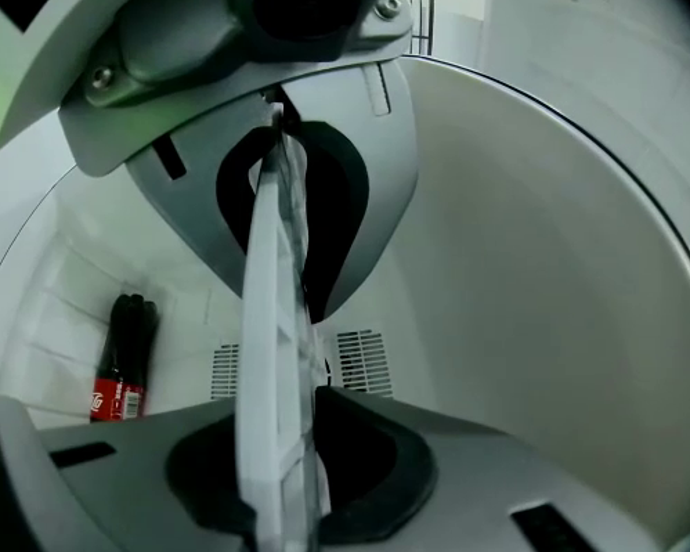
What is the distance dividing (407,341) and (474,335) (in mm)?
80

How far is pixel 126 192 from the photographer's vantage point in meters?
0.158

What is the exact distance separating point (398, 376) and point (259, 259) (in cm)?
18.8

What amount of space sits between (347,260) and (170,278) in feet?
1.016

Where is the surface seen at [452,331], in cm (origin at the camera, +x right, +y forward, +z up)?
(12.0, 21.9, -5.9)

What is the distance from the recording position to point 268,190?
8.4cm

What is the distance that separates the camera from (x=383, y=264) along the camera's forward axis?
0.265 meters

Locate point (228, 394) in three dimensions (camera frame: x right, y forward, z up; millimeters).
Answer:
(-120, 180, -128)

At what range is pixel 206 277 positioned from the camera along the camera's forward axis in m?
0.254

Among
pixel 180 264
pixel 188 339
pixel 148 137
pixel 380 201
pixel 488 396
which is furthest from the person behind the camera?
pixel 180 264

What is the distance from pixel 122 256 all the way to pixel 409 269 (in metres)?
0.400

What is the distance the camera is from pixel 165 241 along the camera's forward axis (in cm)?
22.5

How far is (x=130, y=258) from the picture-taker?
0.208 m

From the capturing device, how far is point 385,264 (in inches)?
10.41

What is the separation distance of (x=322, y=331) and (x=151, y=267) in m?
0.283

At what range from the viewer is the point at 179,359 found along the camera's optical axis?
0.646 feet

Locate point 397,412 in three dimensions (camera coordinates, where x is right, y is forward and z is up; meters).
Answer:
(0.021, 0.069, -0.050)

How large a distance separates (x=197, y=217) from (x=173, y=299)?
0.884ft

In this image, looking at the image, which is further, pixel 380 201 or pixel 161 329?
pixel 161 329

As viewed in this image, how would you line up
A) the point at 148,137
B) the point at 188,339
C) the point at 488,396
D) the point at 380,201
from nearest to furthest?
1. the point at 148,137
2. the point at 380,201
3. the point at 488,396
4. the point at 188,339

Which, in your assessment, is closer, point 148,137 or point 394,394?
point 148,137

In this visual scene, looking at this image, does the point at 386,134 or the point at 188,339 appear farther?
the point at 188,339

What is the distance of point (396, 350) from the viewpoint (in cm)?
21.2
